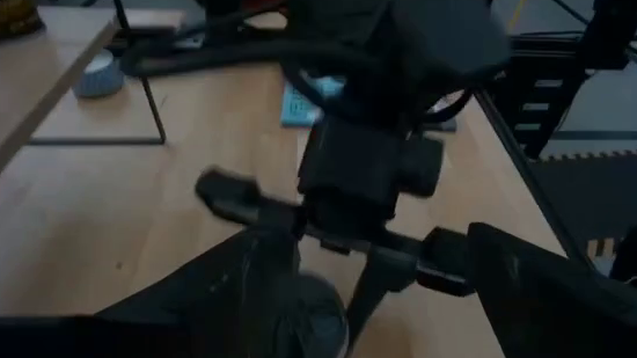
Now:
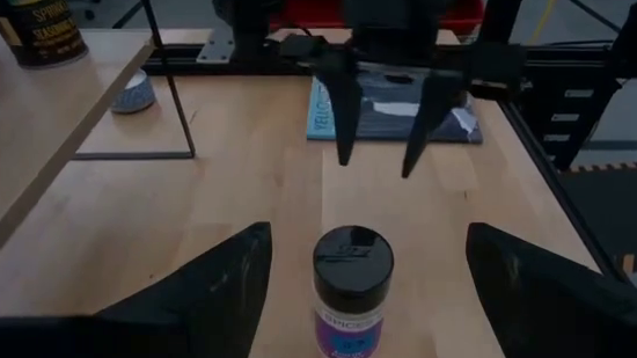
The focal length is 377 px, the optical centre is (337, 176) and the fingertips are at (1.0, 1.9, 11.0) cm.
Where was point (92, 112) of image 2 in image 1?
[50, 94]
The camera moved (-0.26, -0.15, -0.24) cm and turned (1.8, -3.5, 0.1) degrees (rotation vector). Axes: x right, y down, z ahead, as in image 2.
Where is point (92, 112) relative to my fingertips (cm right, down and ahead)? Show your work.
Same point in image 1: (50, 94)
Lens distortion: small
Corrected for the turn = (50, 94) rotated by (-1.8, 3.5, -0.1) degrees = (86, 110)
Parallax in x = 86 - 92 = -6 px, too small to triangulate
Depth ≈ 24.6 cm
Right of the camera ≈ -16.3 cm
Down from the camera ≈ -4.2 cm
Offset = (right, down, depth) - fingertips = (-16.3, -4.2, 24.6) - (1.0, 1.9, 11.0) = (-17.3, -6.1, 13.6) cm
Would the fingertips close on that exact spot? no
